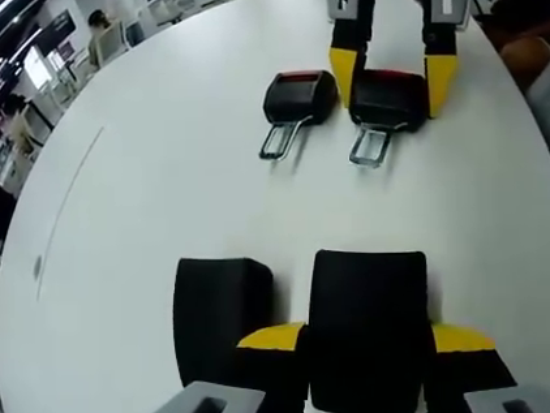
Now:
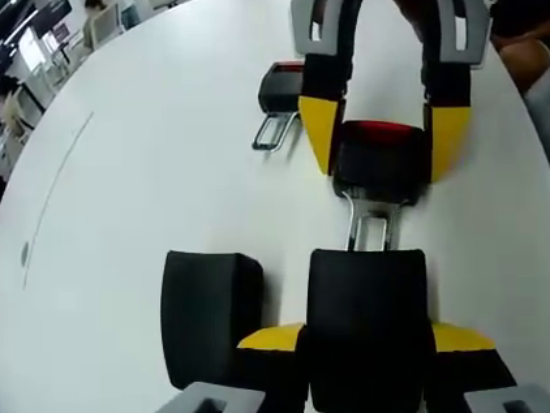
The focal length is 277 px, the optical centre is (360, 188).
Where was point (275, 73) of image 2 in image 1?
[280, 84]
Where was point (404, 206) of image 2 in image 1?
moved
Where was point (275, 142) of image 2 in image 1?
[281, 151]
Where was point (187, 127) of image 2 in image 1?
[195, 138]
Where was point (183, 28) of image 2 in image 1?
[188, 41]
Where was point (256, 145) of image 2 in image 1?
[262, 154]
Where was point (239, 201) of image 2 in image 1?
[247, 208]
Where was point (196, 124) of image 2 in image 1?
[204, 135]
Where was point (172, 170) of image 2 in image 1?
[182, 180]
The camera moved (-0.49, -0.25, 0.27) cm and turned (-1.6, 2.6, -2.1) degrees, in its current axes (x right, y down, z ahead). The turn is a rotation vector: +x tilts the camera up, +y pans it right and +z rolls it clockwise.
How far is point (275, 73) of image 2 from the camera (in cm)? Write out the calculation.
In image 1: (280, 84)
Lens distortion: too large to triangulate
Depth ~ 20.2 cm
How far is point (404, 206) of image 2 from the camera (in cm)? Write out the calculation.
In image 1: it moved, so can't triangulate
Depth ~ 16.2 cm
